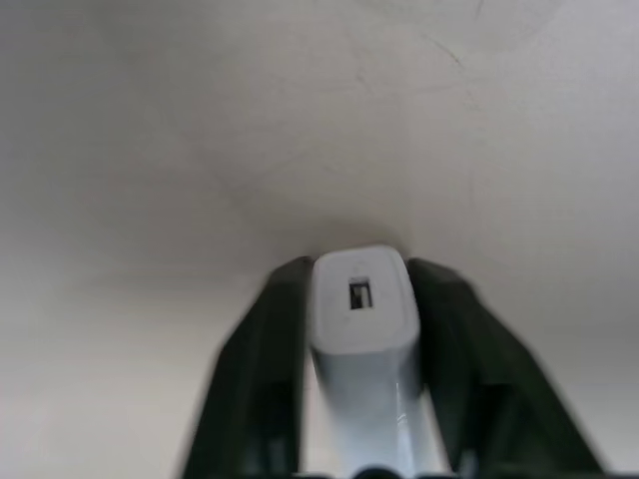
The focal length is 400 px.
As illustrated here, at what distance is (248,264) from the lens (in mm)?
99

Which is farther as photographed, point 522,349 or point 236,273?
point 236,273

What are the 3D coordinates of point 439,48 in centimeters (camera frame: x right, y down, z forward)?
(2.3, -3.7, 7.6)

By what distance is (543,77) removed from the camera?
7.9 centimetres

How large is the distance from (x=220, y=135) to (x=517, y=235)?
7.4cm

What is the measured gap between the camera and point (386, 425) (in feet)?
0.283

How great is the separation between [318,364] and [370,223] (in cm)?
3.5

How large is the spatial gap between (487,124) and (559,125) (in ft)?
0.052

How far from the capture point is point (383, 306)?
3.36 inches

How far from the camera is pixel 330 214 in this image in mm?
92

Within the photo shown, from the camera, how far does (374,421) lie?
3.39 inches

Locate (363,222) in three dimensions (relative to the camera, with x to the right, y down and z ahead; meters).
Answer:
(0.011, -0.005, 0.093)

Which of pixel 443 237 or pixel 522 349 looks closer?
pixel 522 349

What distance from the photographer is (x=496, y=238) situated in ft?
0.315

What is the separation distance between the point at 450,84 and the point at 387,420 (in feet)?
0.236

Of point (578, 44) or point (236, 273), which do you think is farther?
point (236, 273)

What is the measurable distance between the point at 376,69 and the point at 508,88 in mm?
27

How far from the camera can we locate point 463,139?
0.277ft

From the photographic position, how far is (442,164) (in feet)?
0.285

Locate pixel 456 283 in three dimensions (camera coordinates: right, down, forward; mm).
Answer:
(30, 9, 87)
